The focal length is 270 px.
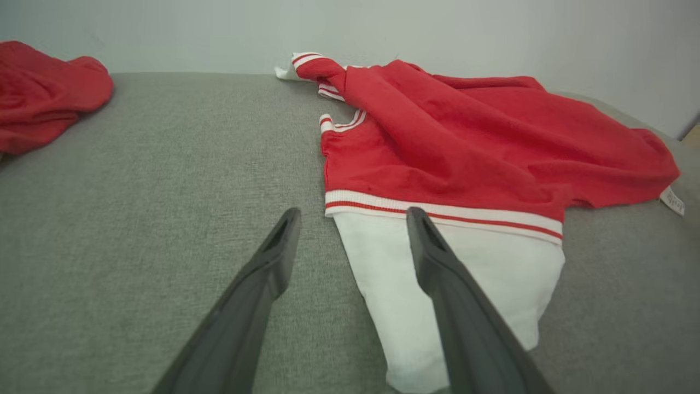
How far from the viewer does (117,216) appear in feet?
0.530

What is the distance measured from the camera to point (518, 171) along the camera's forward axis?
0.627 ft

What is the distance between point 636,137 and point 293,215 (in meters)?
0.363

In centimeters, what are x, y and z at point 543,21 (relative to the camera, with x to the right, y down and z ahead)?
(45.5, -43.5, 58.4)

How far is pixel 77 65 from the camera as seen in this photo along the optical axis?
266mm

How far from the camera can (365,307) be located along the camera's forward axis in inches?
5.60

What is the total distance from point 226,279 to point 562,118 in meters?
0.353

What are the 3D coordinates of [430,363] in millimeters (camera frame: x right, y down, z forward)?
(39, 74, 123)

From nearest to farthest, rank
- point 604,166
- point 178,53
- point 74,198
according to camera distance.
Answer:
point 74,198 < point 604,166 < point 178,53

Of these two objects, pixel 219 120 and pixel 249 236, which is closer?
pixel 249 236

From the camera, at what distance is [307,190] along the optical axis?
7.61 inches

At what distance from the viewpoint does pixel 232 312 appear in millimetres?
67

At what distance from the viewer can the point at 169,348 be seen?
12.0 centimetres

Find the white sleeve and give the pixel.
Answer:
[394,273]

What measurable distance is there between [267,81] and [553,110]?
344mm

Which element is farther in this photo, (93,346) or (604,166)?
(604,166)

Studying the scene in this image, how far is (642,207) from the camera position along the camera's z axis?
22.8 centimetres

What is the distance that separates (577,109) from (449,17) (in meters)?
0.413
